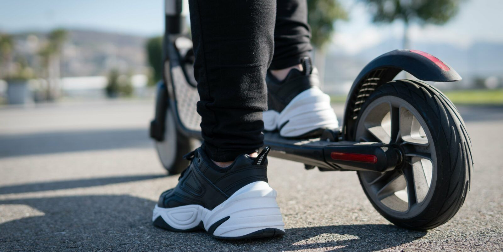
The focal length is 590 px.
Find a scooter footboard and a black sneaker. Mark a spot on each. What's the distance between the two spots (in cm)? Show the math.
Scooter footboard: pixel (335, 153), depth ≈ 86.8 cm
Black sneaker: pixel (222, 199), depth ≈ 80.0 cm
Offset across the image ≈ 17.5 cm
Depth offset = 86.8 - 80.0 = 6.8 cm
Straight-line distance = √(offset across the image² + depth offset²) = √(17.5² + 6.8²) = 18.8 cm
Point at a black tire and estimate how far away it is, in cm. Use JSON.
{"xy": [444, 151], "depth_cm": 74.9}
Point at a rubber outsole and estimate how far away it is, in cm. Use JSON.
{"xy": [216, 225], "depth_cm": 79.5}
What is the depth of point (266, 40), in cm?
78.4
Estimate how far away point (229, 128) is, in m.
0.77
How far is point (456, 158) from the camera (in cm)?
74.4
